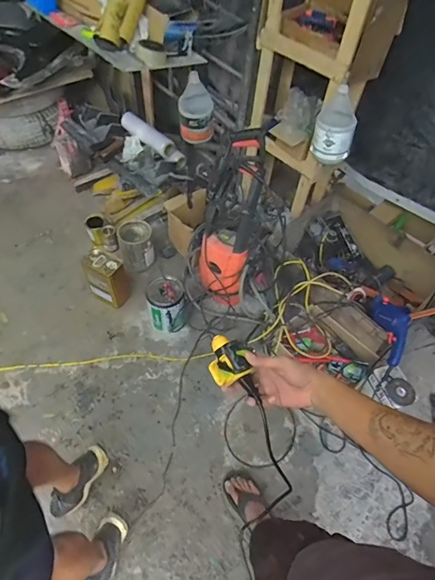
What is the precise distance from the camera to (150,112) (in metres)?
2.395

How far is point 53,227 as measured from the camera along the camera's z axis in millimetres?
2129

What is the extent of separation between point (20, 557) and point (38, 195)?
6.975 ft

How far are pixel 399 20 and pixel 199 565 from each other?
202.6 centimetres

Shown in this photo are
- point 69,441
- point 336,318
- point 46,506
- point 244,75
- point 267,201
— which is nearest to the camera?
point 46,506

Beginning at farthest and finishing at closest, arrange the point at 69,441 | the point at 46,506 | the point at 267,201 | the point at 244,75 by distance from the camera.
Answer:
the point at 267,201 > the point at 244,75 > the point at 69,441 > the point at 46,506

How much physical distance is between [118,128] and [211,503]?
6.253 feet

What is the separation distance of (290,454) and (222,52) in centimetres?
207.8

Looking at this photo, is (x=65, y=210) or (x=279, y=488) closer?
(x=279, y=488)

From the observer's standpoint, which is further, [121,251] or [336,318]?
[121,251]

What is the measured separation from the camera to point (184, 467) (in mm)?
1426

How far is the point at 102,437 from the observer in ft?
4.894

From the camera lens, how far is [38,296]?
186.3 cm

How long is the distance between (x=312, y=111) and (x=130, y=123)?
992mm

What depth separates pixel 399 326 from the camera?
4.533ft

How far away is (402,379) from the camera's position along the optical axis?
4.619 ft

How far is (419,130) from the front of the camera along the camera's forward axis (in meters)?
1.606

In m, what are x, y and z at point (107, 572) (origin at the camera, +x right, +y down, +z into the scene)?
(-0.344, 0.888, 1.212)

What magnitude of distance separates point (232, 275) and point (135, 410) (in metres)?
0.684

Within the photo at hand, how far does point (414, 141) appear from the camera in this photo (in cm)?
163.0

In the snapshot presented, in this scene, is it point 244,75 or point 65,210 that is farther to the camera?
point 65,210

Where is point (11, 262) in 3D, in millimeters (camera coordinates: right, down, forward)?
(-1049, -142, 1971)

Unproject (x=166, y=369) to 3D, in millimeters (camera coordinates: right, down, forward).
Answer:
(-216, 335, 1634)
